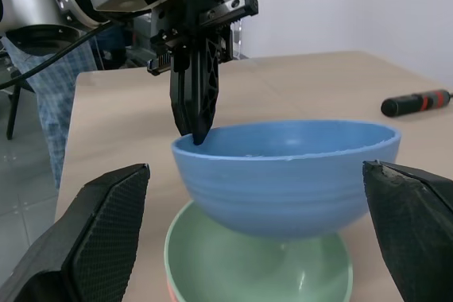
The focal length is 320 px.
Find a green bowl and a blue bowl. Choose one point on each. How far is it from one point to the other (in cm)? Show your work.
Green bowl: pixel (256, 279), depth ≈ 27.0 cm
Blue bowl: pixel (288, 168), depth ≈ 14.8 cm
Gap in the image plane ≈ 10.8 cm
Depth gap = 27.0 − 14.8 = 12.2 cm
Straight-line distance = √(gap in the image plane² + depth gap²) = √(10.8² + 12.2²) = 16.3 cm
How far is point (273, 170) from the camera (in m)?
0.15
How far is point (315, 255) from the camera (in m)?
0.26
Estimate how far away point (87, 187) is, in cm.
7.5
